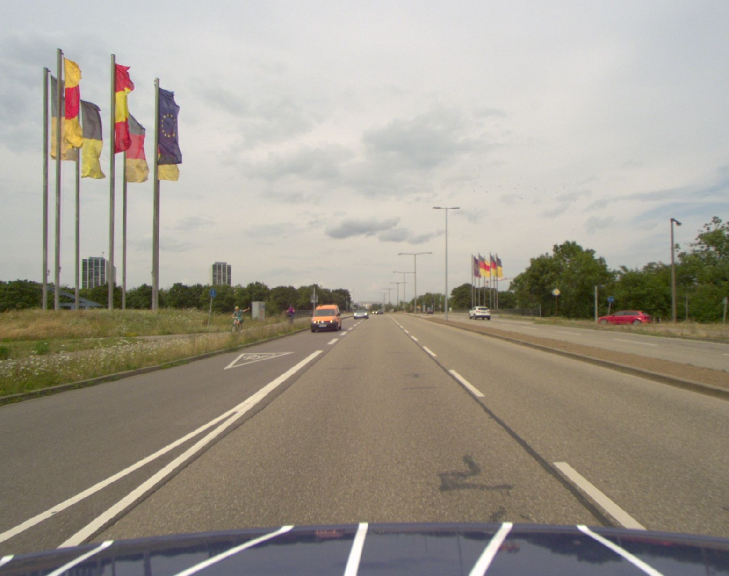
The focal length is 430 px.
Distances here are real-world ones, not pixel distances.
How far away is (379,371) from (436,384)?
2001 mm

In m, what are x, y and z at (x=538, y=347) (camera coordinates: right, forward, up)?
(5.95, 14.48, -2.06)

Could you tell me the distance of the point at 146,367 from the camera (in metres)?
12.1

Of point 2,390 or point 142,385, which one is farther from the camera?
point 142,385

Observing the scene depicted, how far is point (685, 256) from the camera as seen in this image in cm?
5315

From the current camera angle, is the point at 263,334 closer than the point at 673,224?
Yes

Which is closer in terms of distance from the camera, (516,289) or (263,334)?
(263,334)

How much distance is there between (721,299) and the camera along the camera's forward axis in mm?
39114

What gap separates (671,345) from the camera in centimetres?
1740

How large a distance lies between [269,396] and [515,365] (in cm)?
673

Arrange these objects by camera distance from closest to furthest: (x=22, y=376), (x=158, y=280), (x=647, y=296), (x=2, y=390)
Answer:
(x=2, y=390) → (x=22, y=376) → (x=158, y=280) → (x=647, y=296)

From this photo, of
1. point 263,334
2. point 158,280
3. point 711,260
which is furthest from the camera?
point 711,260

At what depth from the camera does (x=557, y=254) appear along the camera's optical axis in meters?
56.6

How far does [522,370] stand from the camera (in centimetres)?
1062

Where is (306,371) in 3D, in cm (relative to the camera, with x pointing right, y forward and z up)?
(-154, 1116, -224)

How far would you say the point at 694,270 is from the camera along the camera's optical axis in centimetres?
4837

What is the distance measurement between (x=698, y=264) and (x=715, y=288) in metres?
10.4

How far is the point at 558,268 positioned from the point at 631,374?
4893 cm

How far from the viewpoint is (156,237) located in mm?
34100

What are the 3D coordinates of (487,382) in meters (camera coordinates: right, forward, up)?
(2.65, 9.13, -2.06)

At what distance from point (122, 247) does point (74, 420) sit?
29111 mm

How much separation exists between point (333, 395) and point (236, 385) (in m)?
2.84

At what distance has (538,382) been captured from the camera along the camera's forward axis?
355 inches
